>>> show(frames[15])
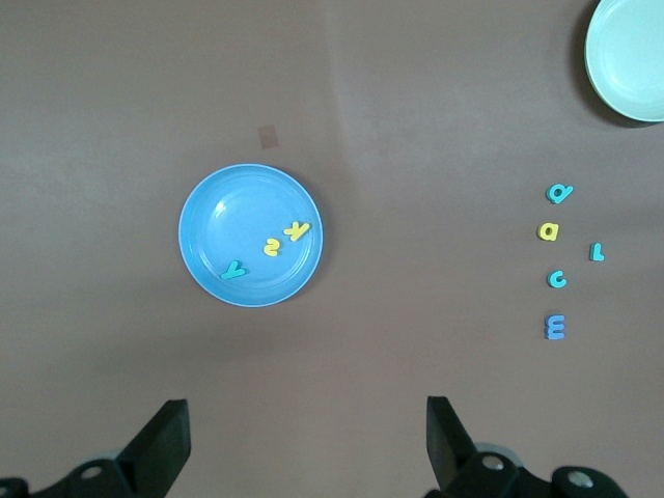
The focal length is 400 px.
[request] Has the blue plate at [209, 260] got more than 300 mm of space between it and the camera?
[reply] yes
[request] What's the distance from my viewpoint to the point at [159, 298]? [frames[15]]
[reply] 590 mm
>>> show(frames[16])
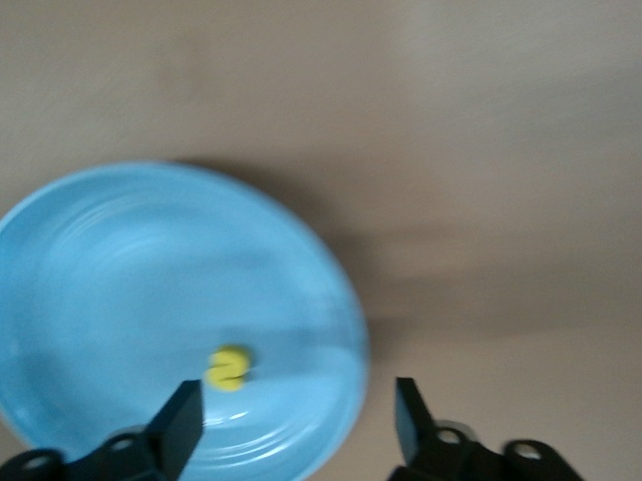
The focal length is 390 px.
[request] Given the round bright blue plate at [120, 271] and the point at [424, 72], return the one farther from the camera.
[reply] the round bright blue plate at [120, 271]
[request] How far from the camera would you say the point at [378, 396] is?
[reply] 224 mm
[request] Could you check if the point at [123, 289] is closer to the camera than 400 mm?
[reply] yes
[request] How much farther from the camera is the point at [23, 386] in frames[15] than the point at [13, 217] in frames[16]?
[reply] 437 mm
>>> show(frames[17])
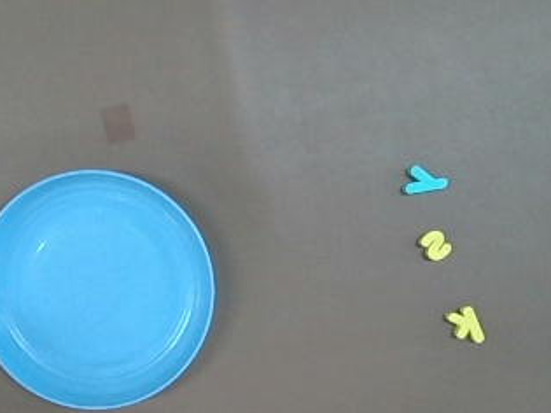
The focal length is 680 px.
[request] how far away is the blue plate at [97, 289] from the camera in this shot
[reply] 553 mm
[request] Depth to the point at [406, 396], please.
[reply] 598 mm
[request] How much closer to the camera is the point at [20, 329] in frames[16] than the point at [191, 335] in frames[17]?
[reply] 353 mm
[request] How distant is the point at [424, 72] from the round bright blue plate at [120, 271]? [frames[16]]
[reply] 177 mm
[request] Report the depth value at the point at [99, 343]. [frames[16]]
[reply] 213 mm
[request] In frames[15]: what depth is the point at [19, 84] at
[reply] 546 mm
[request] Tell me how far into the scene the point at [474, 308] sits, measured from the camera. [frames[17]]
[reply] 605 mm
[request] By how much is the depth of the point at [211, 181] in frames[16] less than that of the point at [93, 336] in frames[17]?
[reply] 382 mm
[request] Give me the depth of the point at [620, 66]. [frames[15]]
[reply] 538 mm
